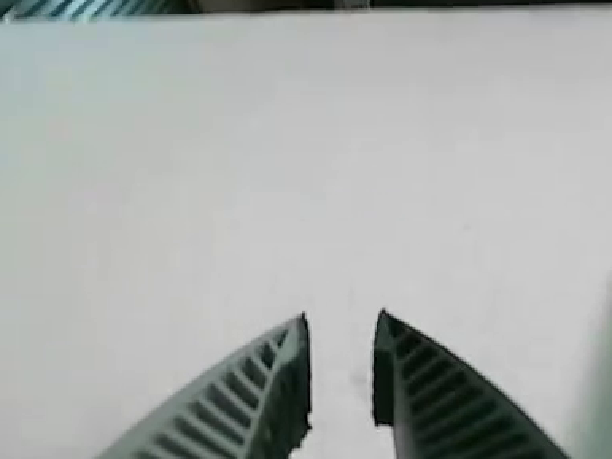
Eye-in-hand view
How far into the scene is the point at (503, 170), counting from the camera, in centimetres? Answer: 32.3 centimetres or so.
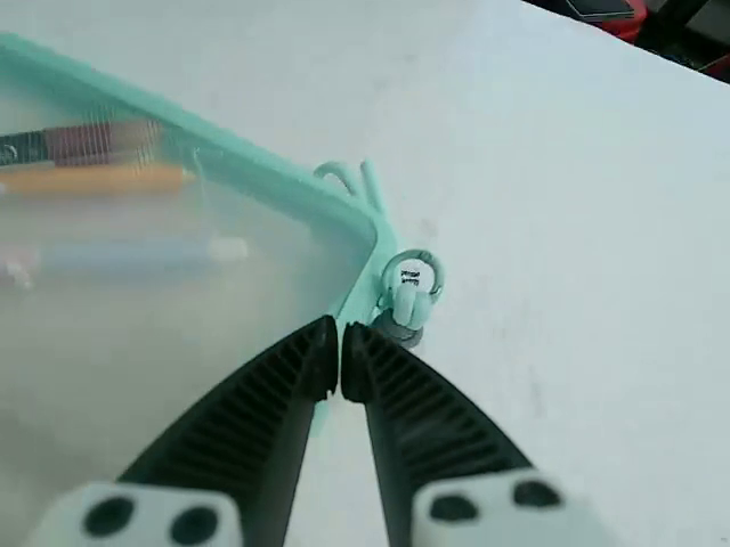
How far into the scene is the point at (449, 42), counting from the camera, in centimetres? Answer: 36.4 centimetres or so.
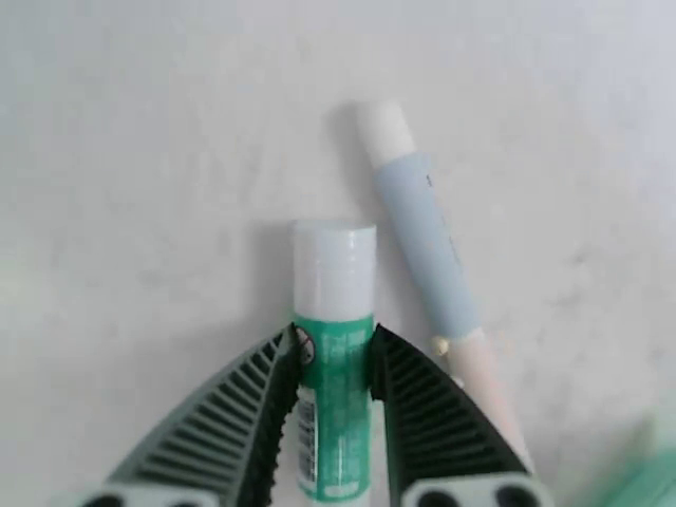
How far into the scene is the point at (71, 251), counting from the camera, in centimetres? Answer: 13.1 centimetres or so.
